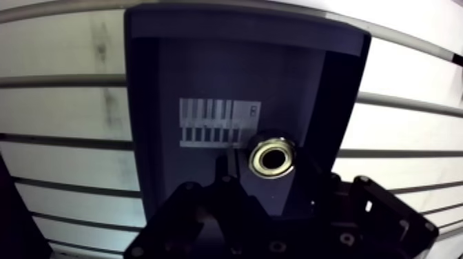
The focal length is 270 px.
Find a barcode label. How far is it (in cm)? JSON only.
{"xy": [219, 123], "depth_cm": 16.9}
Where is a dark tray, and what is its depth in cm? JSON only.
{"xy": [207, 69], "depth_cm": 15.0}
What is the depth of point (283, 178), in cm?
19.8
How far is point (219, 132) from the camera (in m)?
0.173
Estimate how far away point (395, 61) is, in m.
0.157
